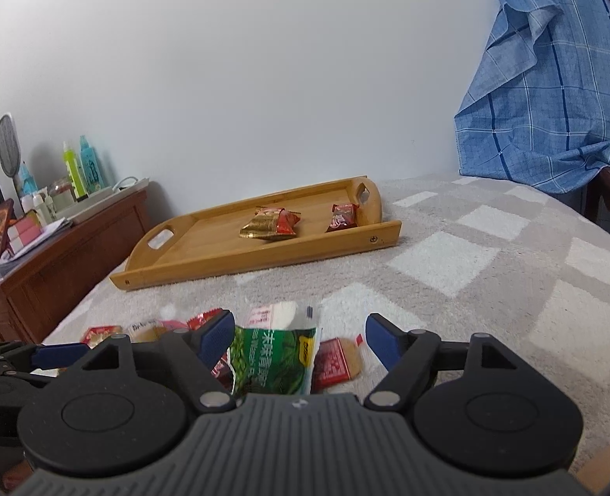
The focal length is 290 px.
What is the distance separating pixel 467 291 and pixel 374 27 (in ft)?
2.01

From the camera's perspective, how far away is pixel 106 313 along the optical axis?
12.42 inches

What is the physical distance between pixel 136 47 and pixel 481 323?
36.49 inches

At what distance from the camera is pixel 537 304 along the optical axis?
0.576ft

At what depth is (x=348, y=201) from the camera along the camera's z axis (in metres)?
0.45

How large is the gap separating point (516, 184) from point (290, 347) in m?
0.52

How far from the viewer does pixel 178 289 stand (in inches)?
12.67

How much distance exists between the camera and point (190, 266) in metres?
0.32

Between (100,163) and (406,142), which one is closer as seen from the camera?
(406,142)

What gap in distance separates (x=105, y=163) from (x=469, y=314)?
0.97 metres

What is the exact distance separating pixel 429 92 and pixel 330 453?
2.338 ft

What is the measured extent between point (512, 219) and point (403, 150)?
0.39 meters

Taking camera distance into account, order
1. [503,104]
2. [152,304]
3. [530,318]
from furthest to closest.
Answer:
[503,104]
[152,304]
[530,318]

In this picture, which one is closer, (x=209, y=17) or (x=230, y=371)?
(x=230, y=371)

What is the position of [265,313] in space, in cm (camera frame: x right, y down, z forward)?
(-3.0, 5.1, 22.0)

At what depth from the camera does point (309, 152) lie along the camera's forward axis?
66.6 cm

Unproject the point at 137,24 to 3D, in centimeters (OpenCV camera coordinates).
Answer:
(-46.0, -61.6, 52.2)

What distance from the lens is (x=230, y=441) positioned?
0.04 metres

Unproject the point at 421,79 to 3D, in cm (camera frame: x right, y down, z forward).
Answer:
(27.0, -38.6, 55.1)

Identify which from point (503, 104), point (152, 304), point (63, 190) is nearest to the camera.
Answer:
point (152, 304)

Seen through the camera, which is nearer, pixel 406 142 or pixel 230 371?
pixel 230 371

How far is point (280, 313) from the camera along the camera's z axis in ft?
0.71

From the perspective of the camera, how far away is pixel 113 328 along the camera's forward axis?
0.27 metres
